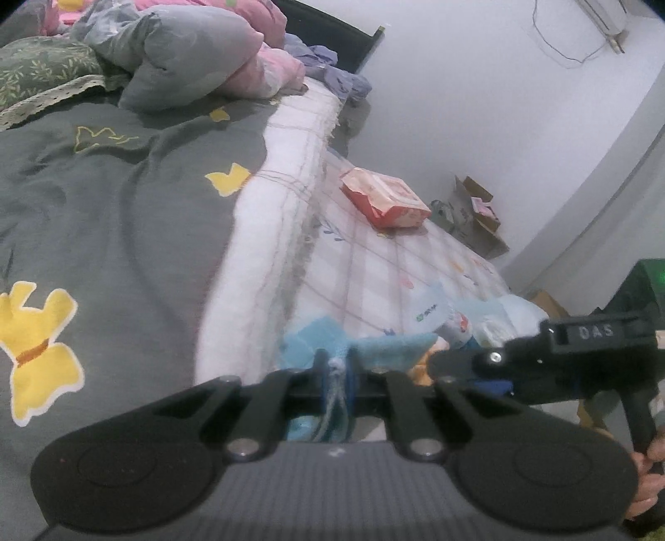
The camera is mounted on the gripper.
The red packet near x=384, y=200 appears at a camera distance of 0.493 m.
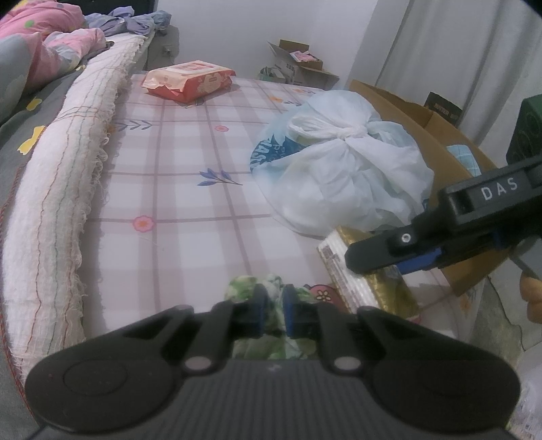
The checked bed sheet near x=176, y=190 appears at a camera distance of 0.255 m.
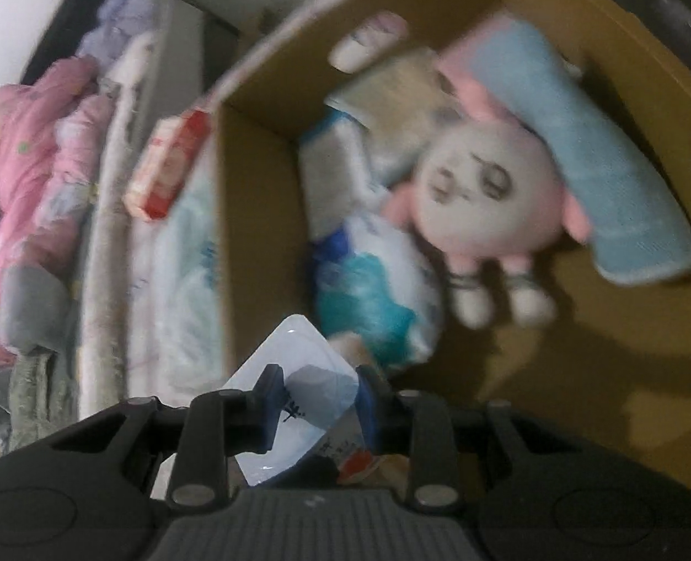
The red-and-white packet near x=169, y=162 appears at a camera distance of 0.590 m.
